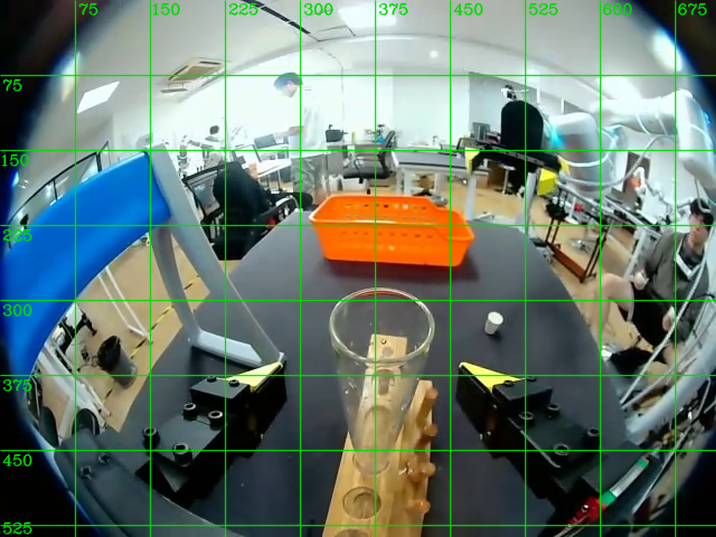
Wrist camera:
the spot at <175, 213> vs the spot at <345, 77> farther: The spot at <345, 77>.
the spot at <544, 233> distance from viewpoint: 2.41 metres.
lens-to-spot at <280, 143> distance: 4.50 metres.
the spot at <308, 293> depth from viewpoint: 0.38 metres.
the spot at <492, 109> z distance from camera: 3.58 metres.
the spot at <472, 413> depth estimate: 0.08 metres.
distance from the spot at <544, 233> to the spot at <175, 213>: 3.36 metres.
